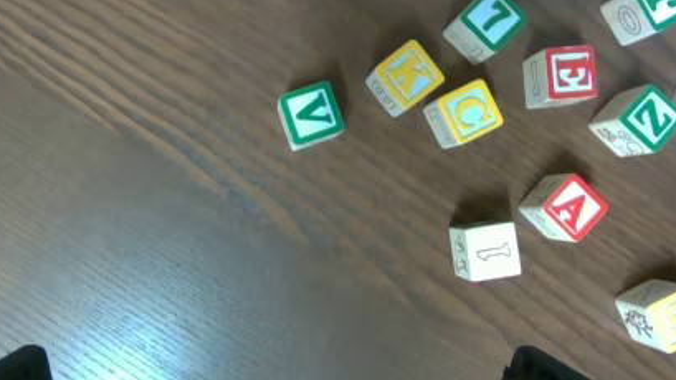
[request] From this photo, how wide is the white cube at x=485, y=243 in centimetres?
[reply] 3.6cm
[request] Camera-to-red-lettered block at x=561, y=83 range in centimetres?
[reply] 30.7cm
[request] Tell me the width of the green-marked cube at x=311, y=119 in the real world. In centimetres, please.
[reply] 3.3cm
[request] What's the distance to the white cube at x=485, y=243 from the camera position in centimetres?
[reply] 30.3cm
